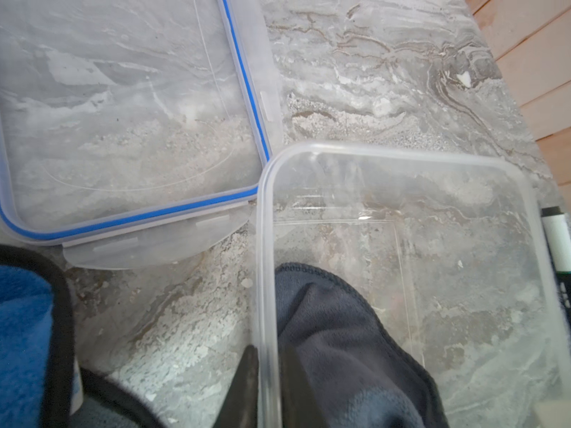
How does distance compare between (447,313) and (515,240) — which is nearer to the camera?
(447,313)

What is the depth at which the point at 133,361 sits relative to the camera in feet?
0.411

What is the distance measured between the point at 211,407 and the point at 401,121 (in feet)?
0.842

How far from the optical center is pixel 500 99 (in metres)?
0.295

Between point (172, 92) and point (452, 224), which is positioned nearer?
point (172, 92)

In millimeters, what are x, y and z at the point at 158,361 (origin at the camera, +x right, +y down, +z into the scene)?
(-71, 77, 129)

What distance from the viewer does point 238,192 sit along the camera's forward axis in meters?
0.162

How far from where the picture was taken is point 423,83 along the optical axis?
252 mm

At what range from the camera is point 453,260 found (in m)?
0.222

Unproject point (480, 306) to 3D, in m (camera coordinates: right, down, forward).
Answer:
(0.174, 0.078, 0.224)

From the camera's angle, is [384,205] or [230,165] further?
[384,205]

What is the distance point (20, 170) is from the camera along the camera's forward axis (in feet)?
0.398

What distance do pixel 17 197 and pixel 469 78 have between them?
40.1 cm

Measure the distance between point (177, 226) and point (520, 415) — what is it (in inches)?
12.61

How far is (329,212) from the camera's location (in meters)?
0.185

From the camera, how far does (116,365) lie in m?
0.122

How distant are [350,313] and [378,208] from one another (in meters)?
0.085
